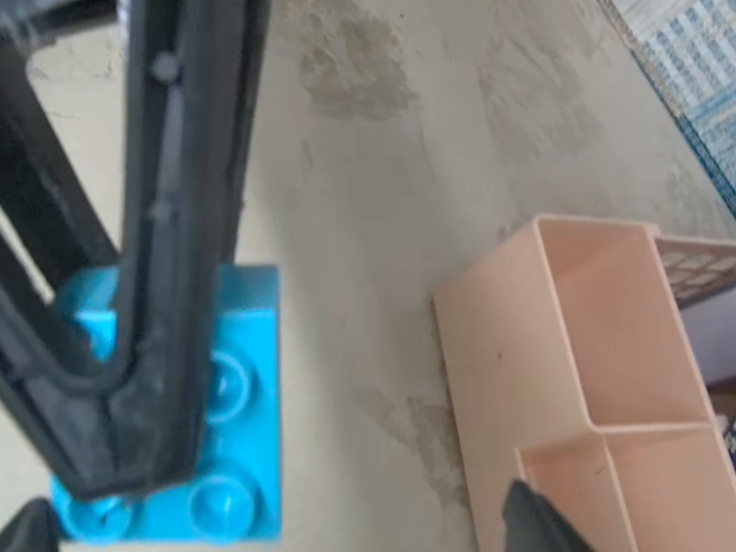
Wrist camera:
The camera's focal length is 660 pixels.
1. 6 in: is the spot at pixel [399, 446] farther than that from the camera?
yes
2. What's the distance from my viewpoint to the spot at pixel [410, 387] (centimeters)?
35.0 cm
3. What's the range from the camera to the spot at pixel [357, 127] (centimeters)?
39.4 cm
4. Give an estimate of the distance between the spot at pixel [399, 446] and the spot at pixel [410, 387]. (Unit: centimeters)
2.8 cm
